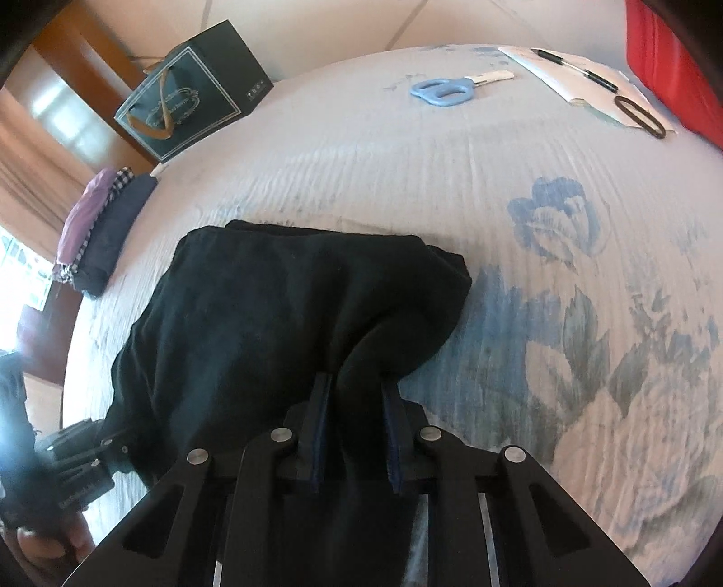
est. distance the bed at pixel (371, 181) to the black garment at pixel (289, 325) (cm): 11.6
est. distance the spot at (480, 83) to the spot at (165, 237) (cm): 39.0
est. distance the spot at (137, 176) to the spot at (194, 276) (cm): 39.2
